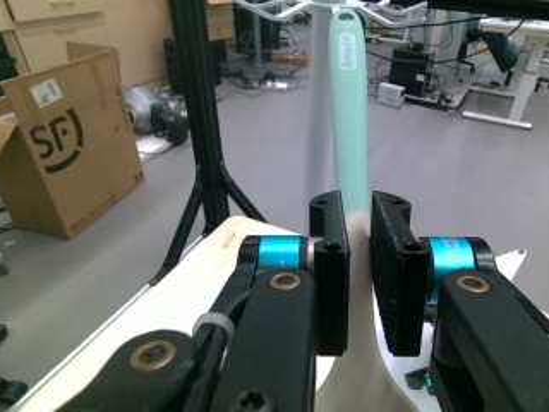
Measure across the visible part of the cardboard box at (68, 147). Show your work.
Actual span ≈ 65.0 cm
Edge pixels: (20, 77), (109, 207)
Span in pixels = √((109 − 20)² + (207 − 77)²) = 158 px
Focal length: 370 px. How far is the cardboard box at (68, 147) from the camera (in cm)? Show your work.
Depth = focal length × actual span ÷ span in pixels = 370 × 65.0 ÷ 158 = 152.2 cm
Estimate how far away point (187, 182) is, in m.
1.961
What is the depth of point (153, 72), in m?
2.997
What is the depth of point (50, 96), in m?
1.340
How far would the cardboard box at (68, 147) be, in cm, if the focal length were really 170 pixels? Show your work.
Depth = focal length × actual span ÷ span in pixels = 170 × 65.0 ÷ 158 = 69.9 cm
